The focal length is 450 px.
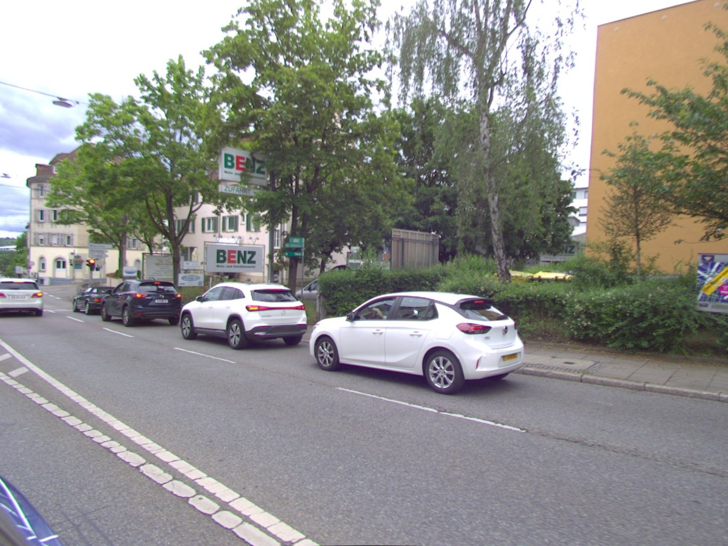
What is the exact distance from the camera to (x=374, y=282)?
653 inches

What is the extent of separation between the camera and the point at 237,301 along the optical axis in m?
11.1

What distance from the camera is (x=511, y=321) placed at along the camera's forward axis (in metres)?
6.83

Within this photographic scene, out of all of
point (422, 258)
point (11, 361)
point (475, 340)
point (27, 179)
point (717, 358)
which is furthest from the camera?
point (27, 179)

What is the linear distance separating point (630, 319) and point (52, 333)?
596 inches

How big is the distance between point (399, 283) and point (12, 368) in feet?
41.2

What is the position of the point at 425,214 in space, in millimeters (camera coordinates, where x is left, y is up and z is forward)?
(-3613, 3325, 26561)

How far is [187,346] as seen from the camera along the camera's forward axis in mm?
11459

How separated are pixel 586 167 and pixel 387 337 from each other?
823 cm

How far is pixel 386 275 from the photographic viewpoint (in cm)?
1686

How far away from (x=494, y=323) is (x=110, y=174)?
71.1 feet

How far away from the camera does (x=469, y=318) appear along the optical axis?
6425 millimetres

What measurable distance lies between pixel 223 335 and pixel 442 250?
58.2 ft

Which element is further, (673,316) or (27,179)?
(27,179)

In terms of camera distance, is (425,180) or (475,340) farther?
(425,180)

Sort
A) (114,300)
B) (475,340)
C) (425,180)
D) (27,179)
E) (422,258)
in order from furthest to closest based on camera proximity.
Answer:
(27,179)
(425,180)
(422,258)
(114,300)
(475,340)

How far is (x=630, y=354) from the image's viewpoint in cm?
864

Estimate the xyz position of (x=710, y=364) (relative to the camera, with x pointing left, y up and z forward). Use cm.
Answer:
(-599, -153, 773)

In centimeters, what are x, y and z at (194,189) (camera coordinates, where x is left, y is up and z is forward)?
(958, 455, 2578)

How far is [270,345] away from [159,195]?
16.3 metres

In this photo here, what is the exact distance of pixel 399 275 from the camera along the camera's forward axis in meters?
17.7

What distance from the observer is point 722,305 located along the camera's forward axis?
784 cm

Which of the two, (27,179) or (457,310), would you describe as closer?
(457,310)
